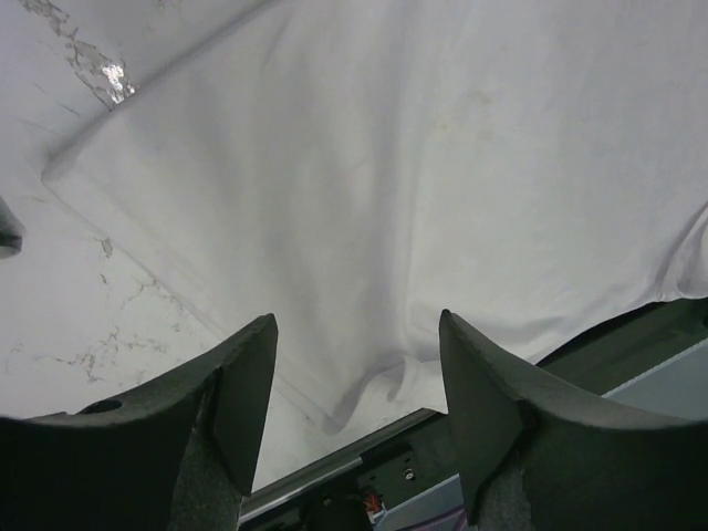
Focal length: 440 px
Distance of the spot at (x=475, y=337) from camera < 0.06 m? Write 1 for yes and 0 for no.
0
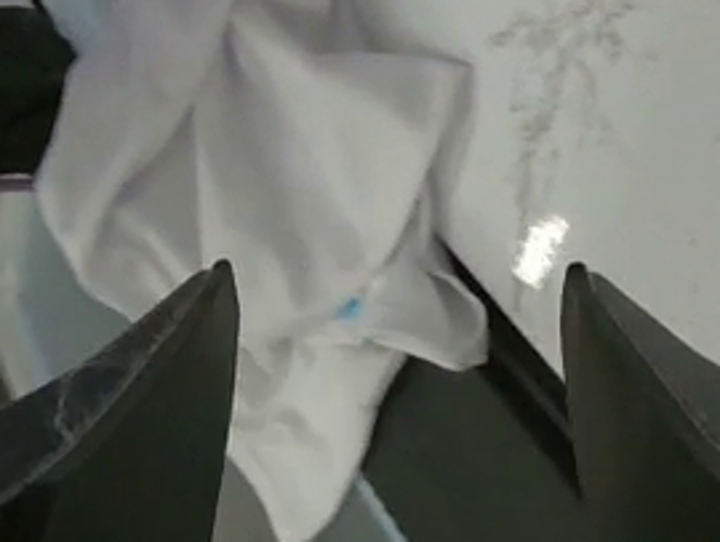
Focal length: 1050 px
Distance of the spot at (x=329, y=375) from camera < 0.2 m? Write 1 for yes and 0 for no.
0
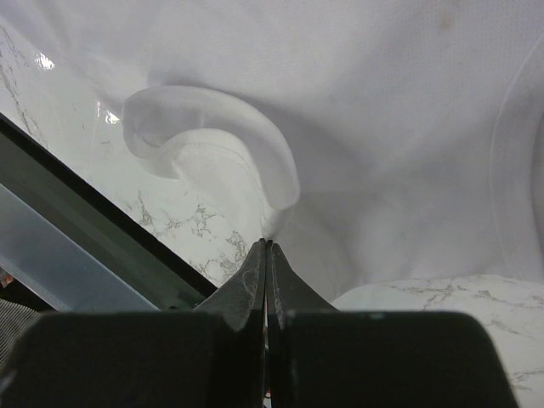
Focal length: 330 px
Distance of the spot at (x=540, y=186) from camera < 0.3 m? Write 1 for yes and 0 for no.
1
